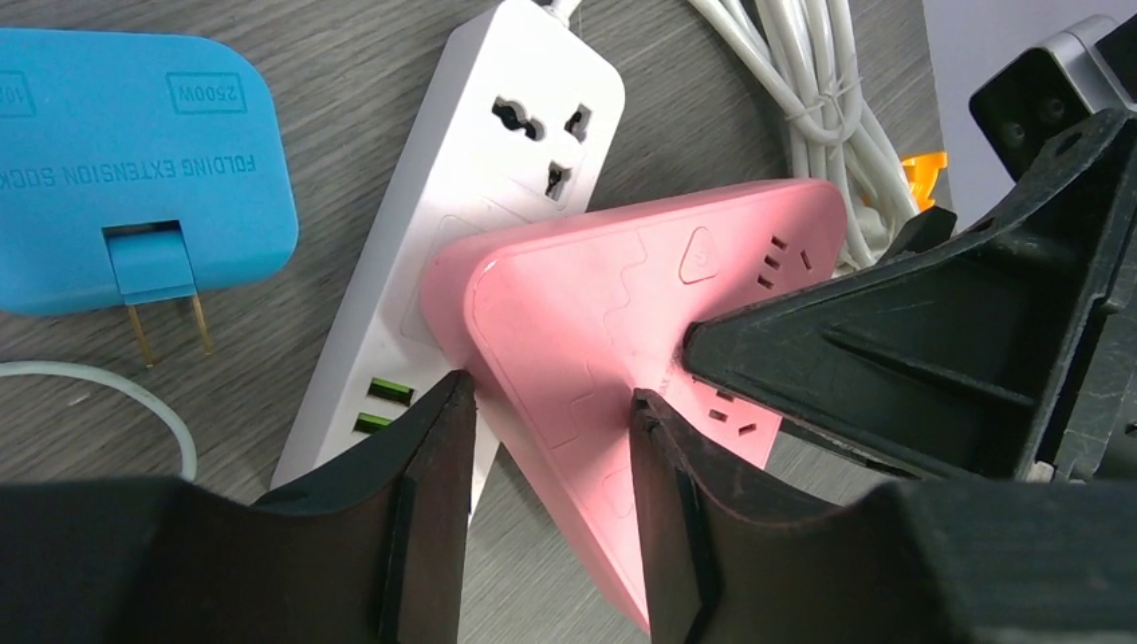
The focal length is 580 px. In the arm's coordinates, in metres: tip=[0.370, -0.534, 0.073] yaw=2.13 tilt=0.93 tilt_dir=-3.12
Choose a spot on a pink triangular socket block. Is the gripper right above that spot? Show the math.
Pink triangular socket block: pixel (566, 298)
Going straight down, the gripper lands at: (556, 394)
Gap right in the picture: about -0.005 m
Gap up in the picture: about 0.026 m
Picture right, in the arm's axes = (cos(yaw), sin(yaw)) = (cos(2.13), sin(2.13)) = (-0.531, 0.848)
Picture up, in the arm's axes = (-sin(yaw), cos(yaw)) = (-0.848, -0.531)
Move = gap right * picture right + gap up * picture up = -0.005 * (-0.531, 0.848) + 0.026 * (-0.848, -0.531) = (-0.019, -0.018) m
Target = tip + move = (0.370, -0.534) + (-0.019, -0.018) = (0.351, -0.552) m
Distance to move = sqrt((-0.019)^2 + (-0.018)^2) = 0.026 m
Lined up (within 0.02 m)? 0.026 >= 0.02, so no
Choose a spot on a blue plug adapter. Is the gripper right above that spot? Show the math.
Blue plug adapter: pixel (148, 208)
Going straight down, the gripper lands at: (556, 394)
Gap right in the picture: about -0.085 m
Gap up in the picture: about 0.046 m
Picture right, in the arm's axes = (cos(yaw), sin(yaw)) = (cos(2.13), sin(2.13)) = (-0.531, 0.848)
Picture up, in the arm's axes = (-sin(yaw), cos(yaw)) = (-0.848, -0.531)
Move = gap right * picture right + gap up * picture up = -0.085 * (-0.531, 0.848) + 0.046 * (-0.848, -0.531) = (0.006, -0.097) m
Target = tip + move = (0.370, -0.534) + (0.006, -0.097) = (0.376, -0.631) m
Distance to move = sqrt(0.006^2 + (-0.097)^2) = 0.097 m
Lined up (within 0.02 m)? 0.097 >= 0.02, so no
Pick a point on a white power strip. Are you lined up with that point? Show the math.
White power strip: pixel (523, 103)
Going straight down, the gripper lands at: (556, 394)
Gap right in the picture: about 0.002 m
Gap up in the picture: about 0.077 m
Picture right, in the arm's axes = (cos(yaw), sin(yaw)) = (cos(2.13), sin(2.13)) = (-0.531, 0.848)
Picture up, in the arm's axes = (-sin(yaw), cos(yaw)) = (-0.848, -0.531)
Move = gap right * picture right + gap up * picture up = 0.002 * (-0.531, 0.848) + 0.077 * (-0.848, -0.531) = (-0.066, -0.039) m
Target = tip + move = (0.370, -0.534) + (-0.066, -0.039) = (0.304, -0.573) m
Distance to move = sqrt((-0.066)^2 + (-0.039)^2) = 0.077 m
Lined up (within 0.02 m)? 0.077 >= 0.02, so no
